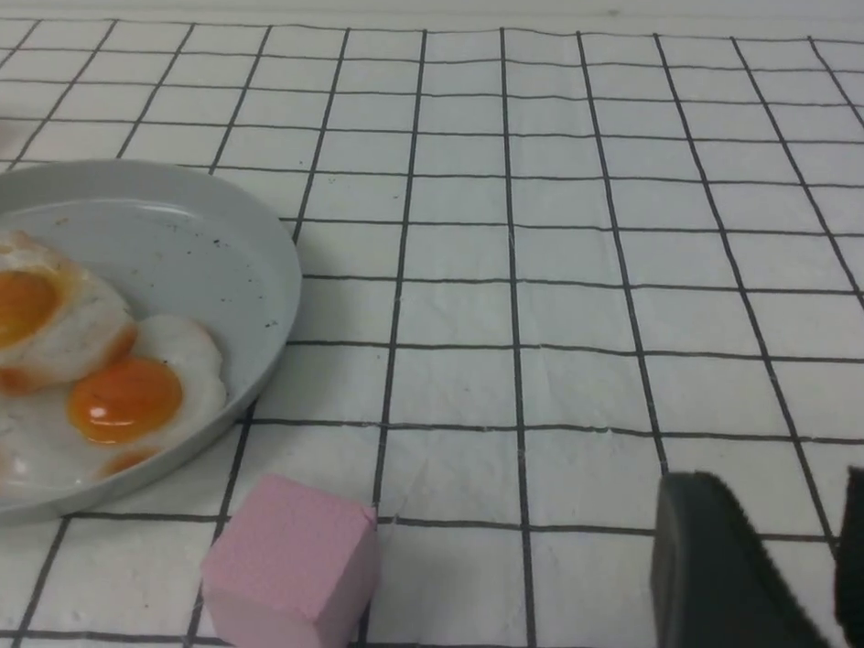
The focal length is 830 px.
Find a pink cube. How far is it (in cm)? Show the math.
Location: (292, 562)
Edges: (212, 546), (369, 597)
Size in pixels = sqrt((369 - 212)**2 + (597 - 546)**2) = 165 px
Physical size ~ 4.6 cm
Depth = focal length * physical size / size in pixels = 830 * 4.6 / 165 = 23.1 cm
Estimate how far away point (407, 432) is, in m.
0.287
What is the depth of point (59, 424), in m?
0.278
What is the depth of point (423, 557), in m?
0.252
